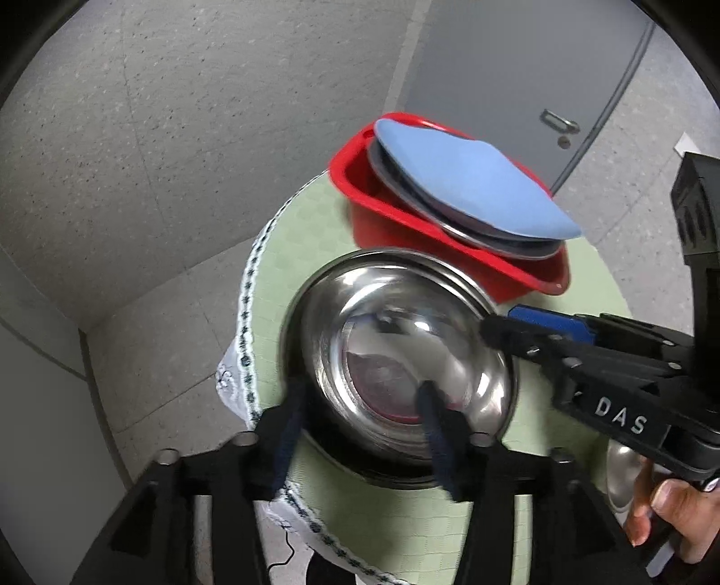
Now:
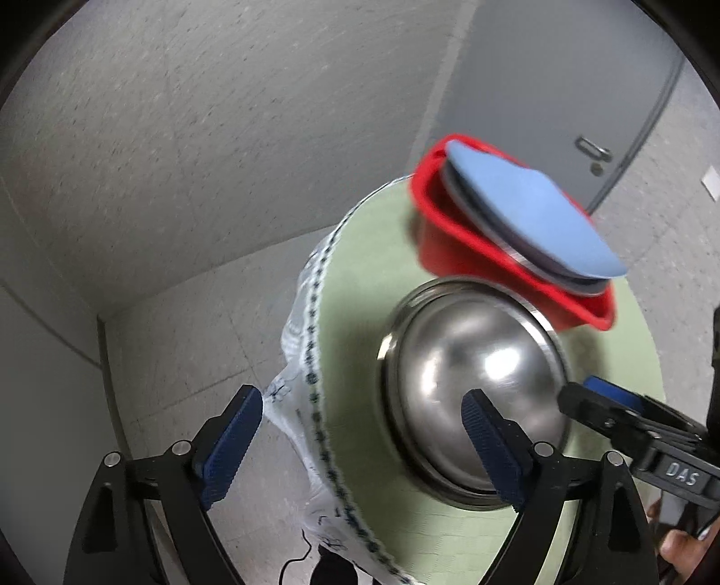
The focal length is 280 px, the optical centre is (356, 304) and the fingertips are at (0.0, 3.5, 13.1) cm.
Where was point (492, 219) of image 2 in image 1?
[416, 190]
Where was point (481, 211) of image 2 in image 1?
[406, 187]
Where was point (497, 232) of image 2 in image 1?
[421, 202]
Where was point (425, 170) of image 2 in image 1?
[349, 150]
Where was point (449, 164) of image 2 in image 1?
[377, 142]
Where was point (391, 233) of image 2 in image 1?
[328, 215]
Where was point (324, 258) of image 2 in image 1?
[260, 246]
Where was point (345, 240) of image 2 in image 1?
[281, 227]
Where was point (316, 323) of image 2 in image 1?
[249, 309]
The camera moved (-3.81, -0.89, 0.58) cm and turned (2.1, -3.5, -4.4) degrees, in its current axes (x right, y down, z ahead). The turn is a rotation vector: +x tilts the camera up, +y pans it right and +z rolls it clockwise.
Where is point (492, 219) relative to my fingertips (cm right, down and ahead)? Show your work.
Same point in image 1: (416, 190)
Lens distortion: too large to triangulate
Depth: about 18.1 cm
Right of the camera: about 10.0 cm
Down from the camera: about -6.2 cm
From the fingertips = (right, down, depth) - fingertips = (10.0, -6.2, 18.1) - (0.0, 3.5, 13.1) = (10.0, -9.7, 5.0) cm
Between the fingers? no
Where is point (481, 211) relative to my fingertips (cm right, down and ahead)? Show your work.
Same point in image 1: (406, 187)
Lens distortion: too large to triangulate
Depth: about 18.7 cm
Right of the camera: about 9.4 cm
Down from the camera: about -7.0 cm
From the fingertips = (right, down, depth) - fingertips = (9.4, -7.0, 18.7) - (0.0, 3.5, 13.1) = (9.4, -10.5, 5.6) cm
Between the fingers? no
